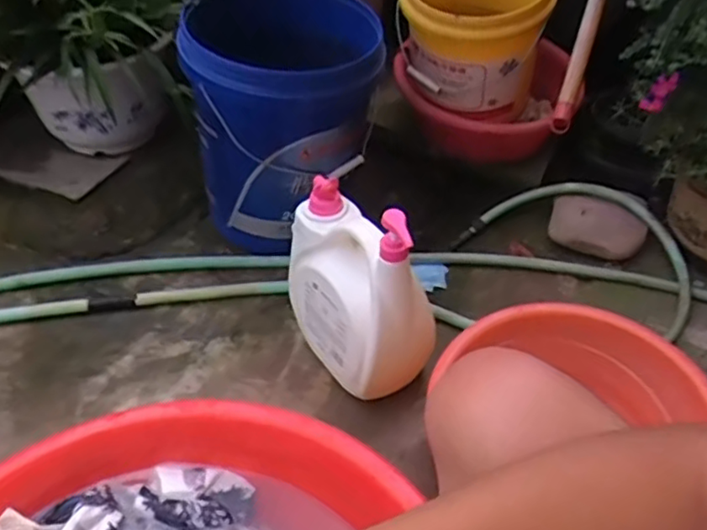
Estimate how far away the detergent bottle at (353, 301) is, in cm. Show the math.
Edges: (319, 176), (383, 397)
Actual size ≈ 32.2 cm
Size in pixels = √((383 - 319)² + (397 - 176)²) = 230 px
Focal length ≈ 640 px
Depth = focal length × actual size / size in pixels = 640 × 32.2 / 230 = 89.6 cm
